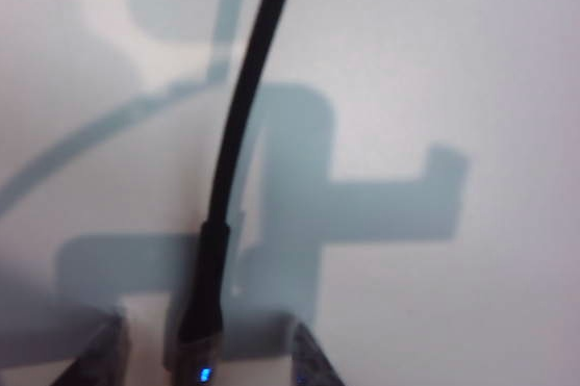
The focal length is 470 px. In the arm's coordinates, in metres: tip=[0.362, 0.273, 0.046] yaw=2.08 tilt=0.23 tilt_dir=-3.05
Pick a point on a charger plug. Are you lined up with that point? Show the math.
Charger plug: pixel (202, 325)
Spot straight below the gripper: (208, 326)
Gap right in the image ≈ -0.001 m
Gap up in the image ≈ 0.002 m
Image right, in the arm's axes = (cos(yaw), sin(yaw)) = (cos(2.08), sin(2.08)) = (-0.487, 0.873)
Image up, in the arm's axes = (-sin(yaw), cos(yaw)) = (-0.873, -0.487)
Move = gap right × image right + gap up × image up = -0.001 × (-0.487, 0.873) + 0.002 × (-0.873, -0.487) = (-0.001, -0.002) m
New position = tip + move = (0.362, 0.273) + (-0.001, -0.002) = (0.361, 0.271) m
Distance to move = √((-0.001)² + (-0.002)²) = 0.002 m
Lined up (within 0.02 m)? 0.002 < 0.02, so yes
